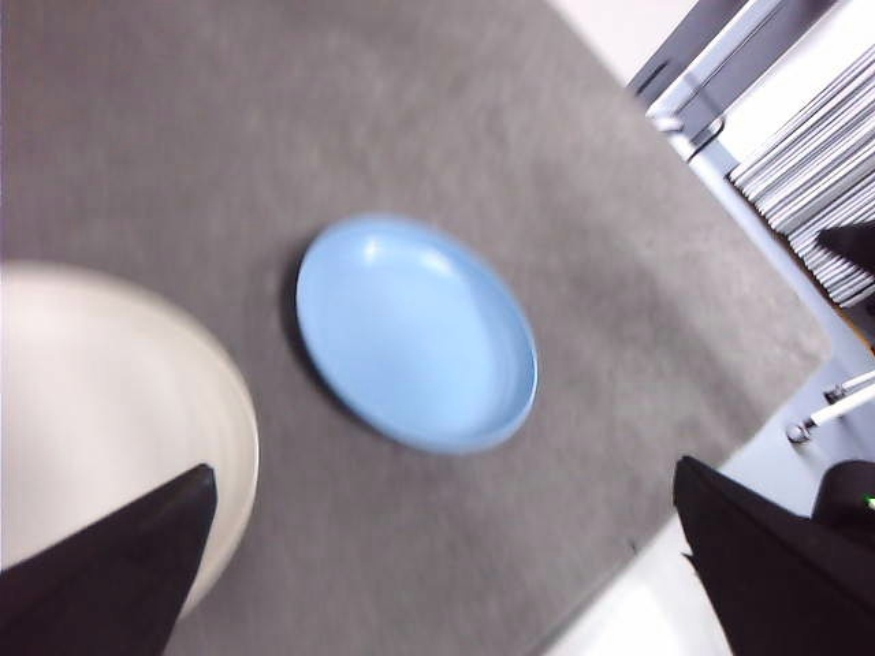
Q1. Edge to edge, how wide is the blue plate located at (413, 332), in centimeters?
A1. 20.1 centimeters.

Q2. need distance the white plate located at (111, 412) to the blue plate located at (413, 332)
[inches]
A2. 8.5 inches.

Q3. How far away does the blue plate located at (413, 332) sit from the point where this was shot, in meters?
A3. 0.480 meters.

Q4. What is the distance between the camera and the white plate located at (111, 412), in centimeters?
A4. 33.5 centimeters.

